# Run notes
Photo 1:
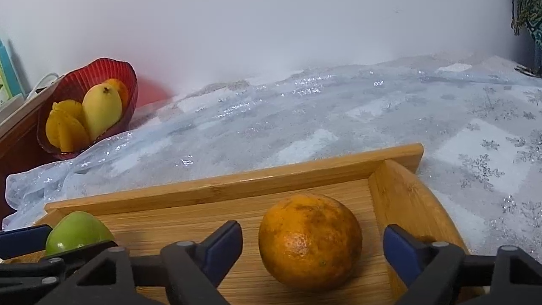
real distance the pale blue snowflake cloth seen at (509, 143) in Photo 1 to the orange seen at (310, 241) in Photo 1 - 21.5 cm
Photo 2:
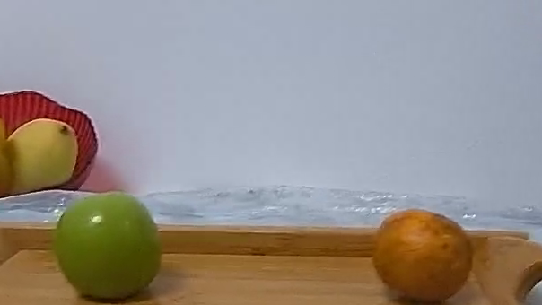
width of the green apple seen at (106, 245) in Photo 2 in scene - 5.9 cm
